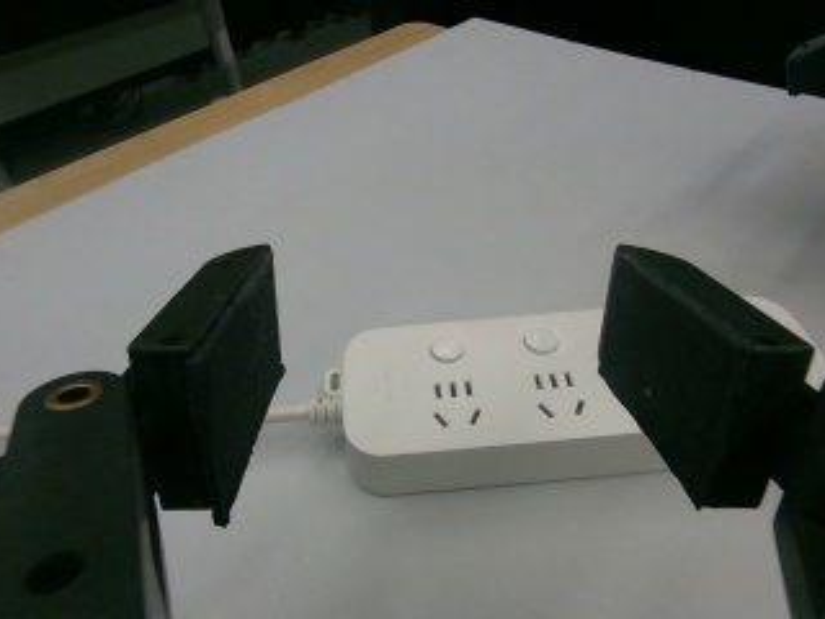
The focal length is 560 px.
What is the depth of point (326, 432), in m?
0.26
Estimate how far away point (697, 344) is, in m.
0.08
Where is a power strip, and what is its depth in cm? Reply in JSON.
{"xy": [483, 406], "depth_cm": 22.8}
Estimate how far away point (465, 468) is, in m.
0.22
